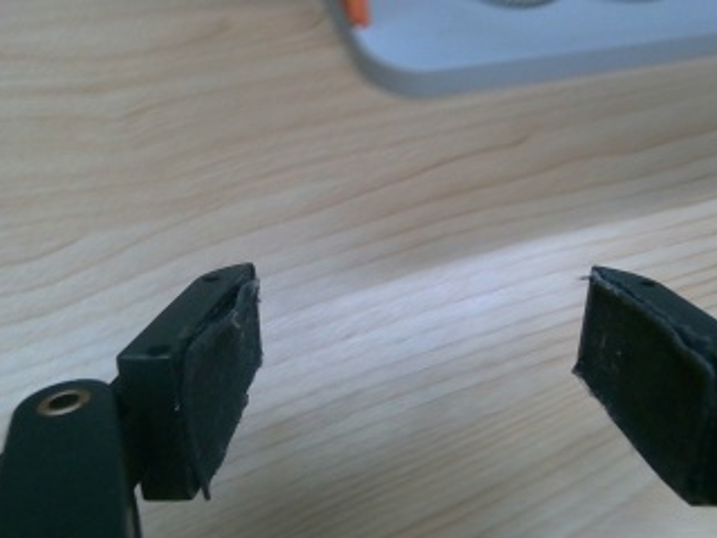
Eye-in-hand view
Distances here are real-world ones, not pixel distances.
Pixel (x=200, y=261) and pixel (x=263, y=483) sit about 6.4 cm from each other.
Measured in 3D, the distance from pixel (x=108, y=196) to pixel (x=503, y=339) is 12.6 cm.
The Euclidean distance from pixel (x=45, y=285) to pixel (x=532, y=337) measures 13.6 cm.
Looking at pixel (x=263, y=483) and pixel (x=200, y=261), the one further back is pixel (x=200, y=261).
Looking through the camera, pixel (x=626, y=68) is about 21.2 cm away.
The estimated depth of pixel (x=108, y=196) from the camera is 15.1 cm.
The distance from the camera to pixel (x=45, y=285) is 13.3 cm.
